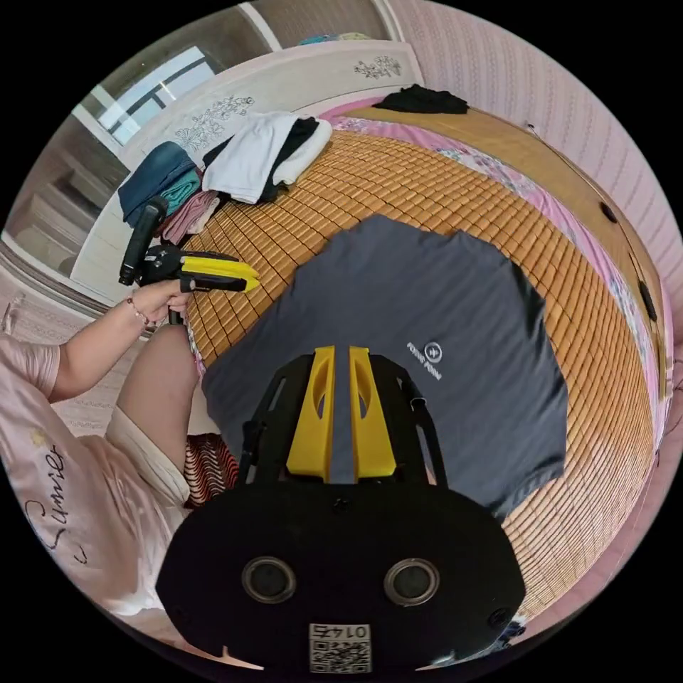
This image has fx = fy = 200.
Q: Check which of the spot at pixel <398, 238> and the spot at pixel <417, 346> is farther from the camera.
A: The spot at pixel <398, 238>.
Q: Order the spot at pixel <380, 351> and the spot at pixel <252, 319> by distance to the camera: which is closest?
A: The spot at pixel <380, 351>.
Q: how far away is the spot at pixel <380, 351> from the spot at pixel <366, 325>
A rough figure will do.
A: 46 mm.
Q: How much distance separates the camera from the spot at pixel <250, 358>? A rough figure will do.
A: 328 mm.
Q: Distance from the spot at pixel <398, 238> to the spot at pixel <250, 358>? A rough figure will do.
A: 343 mm.
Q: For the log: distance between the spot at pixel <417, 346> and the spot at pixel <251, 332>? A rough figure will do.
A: 283 mm.
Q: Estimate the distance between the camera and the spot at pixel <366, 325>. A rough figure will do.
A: 299 mm.
